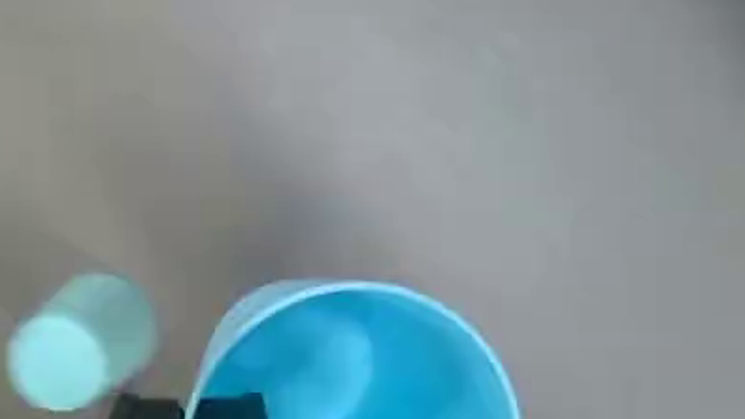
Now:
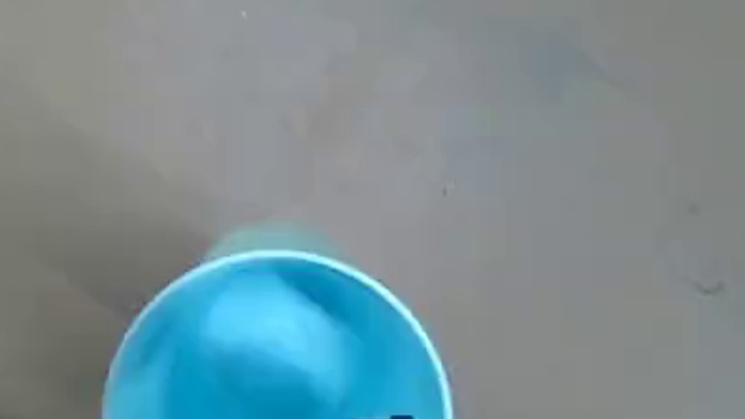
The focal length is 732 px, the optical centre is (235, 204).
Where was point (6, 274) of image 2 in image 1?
out of view
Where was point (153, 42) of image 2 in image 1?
[64, 148]
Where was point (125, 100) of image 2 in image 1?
[40, 182]
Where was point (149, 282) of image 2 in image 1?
[33, 300]
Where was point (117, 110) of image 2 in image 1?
[34, 187]
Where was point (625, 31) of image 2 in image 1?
[375, 207]
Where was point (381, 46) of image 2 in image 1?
[208, 182]
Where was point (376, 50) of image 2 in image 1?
[204, 184]
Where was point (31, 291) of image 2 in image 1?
out of view
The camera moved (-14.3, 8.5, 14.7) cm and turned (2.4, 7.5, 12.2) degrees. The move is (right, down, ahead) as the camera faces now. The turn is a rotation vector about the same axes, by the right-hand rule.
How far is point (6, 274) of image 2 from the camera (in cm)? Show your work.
Match in image 1: out of view, so can't triangulate
Depth ≈ 32.1 cm
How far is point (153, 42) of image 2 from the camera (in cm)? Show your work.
Match in image 1: (64, 148)
Lens distortion: small
Without the rotation = (64, 148) rotated by (-2.4, -7.5, -12.2) degrees = (-45, 226)
Shift in x = -45 - 153 = -198 px
Pixels from centre = -45 - 235 = -280 px
Depth = (focal length × move right - pixels from centre × move ahead) / shift = (732 × (-14.3) - (-280) × 14.7) / (-198) = (-10467.6 - (-4116)) / (-198) = -6351.6 / (-198) = 32.1 cm
